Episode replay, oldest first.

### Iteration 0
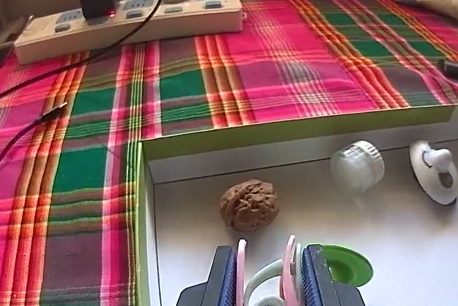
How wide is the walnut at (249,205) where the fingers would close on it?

That'd be about 3.0 cm.

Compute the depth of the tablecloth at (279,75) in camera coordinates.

Somewhere near 28.6 cm.


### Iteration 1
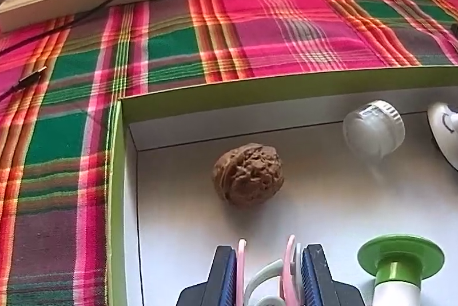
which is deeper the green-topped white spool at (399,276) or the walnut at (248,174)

The walnut is farther.


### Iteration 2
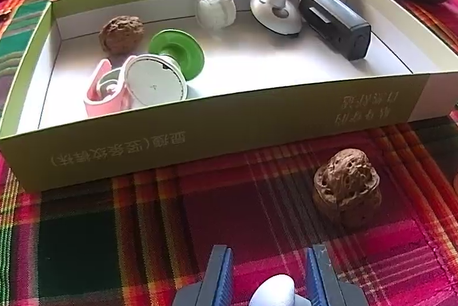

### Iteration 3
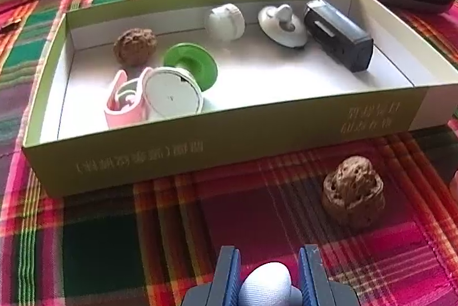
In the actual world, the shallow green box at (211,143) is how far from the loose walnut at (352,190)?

I'd say 6.5 cm.

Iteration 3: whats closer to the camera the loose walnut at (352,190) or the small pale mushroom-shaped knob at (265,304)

The small pale mushroom-shaped knob sits closer.

